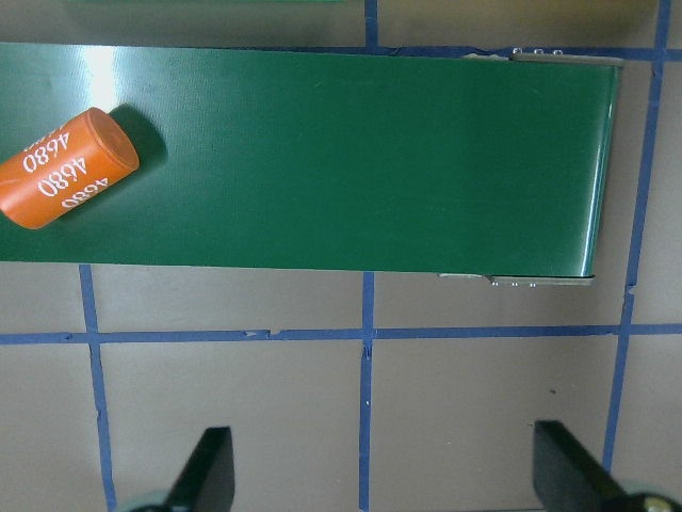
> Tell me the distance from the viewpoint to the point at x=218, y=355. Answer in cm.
45.0cm
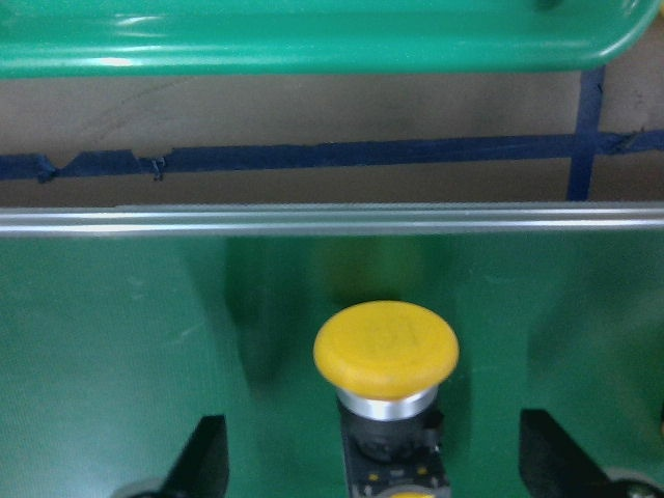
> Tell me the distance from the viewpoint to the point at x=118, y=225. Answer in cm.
13.9cm
